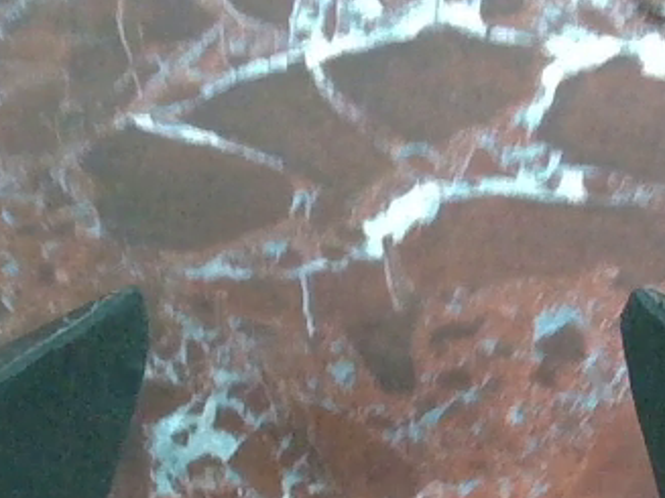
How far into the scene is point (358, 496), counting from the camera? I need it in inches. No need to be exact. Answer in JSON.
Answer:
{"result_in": 9}
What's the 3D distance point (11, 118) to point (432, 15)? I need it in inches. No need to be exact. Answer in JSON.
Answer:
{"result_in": 6}
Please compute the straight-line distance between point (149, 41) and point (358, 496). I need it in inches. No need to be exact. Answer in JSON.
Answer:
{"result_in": 7}
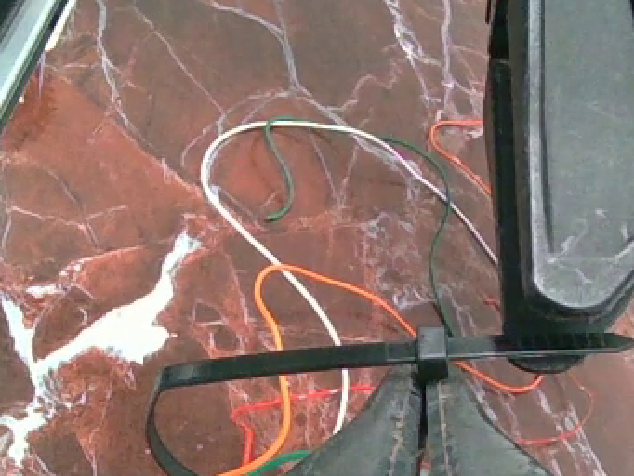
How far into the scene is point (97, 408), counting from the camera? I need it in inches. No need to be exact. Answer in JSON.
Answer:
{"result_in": 9}
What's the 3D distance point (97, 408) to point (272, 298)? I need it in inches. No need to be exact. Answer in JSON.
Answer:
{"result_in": 3}
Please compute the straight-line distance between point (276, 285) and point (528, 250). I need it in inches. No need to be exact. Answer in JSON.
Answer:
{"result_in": 8}
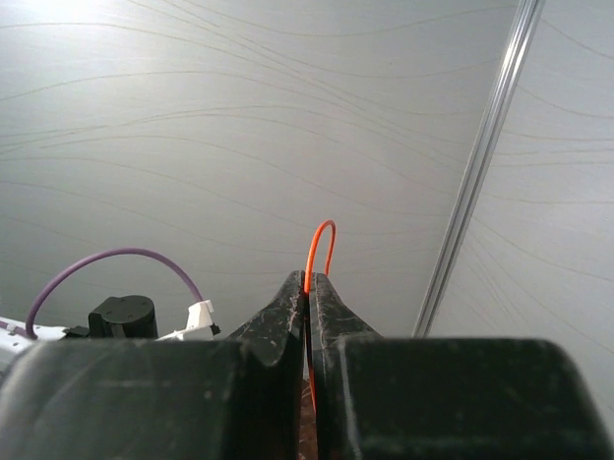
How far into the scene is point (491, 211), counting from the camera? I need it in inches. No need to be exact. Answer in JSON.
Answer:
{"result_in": 33}
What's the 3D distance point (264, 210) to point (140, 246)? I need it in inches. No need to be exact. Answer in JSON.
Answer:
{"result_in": 11}
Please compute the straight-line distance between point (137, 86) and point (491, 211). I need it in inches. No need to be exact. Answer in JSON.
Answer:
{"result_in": 30}
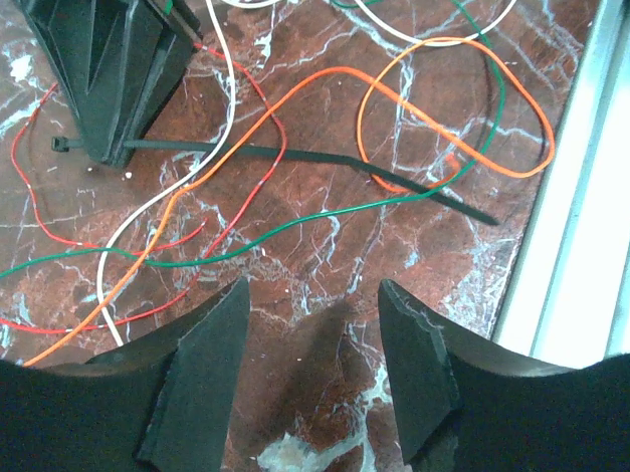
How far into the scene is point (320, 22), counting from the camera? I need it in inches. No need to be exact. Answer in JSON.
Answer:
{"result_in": 10}
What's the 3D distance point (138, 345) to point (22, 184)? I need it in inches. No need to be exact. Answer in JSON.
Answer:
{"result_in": 8}
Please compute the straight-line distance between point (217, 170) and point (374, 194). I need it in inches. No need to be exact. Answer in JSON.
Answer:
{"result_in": 3}
